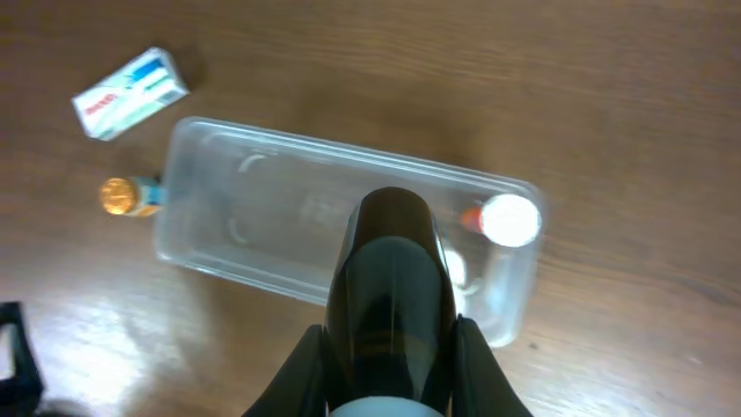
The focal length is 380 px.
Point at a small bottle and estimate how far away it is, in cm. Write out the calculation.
Location: (130, 195)
Edges: (130, 177), (130, 216)
Span in the image = 216 - 177 = 39 px
True span ≈ 4.2 cm
Depth = focal length · true span / span in the image = 380 · 4.2 / 39 = 40.9 cm
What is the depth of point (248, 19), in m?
0.435
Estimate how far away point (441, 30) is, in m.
0.400
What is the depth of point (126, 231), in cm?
45.4
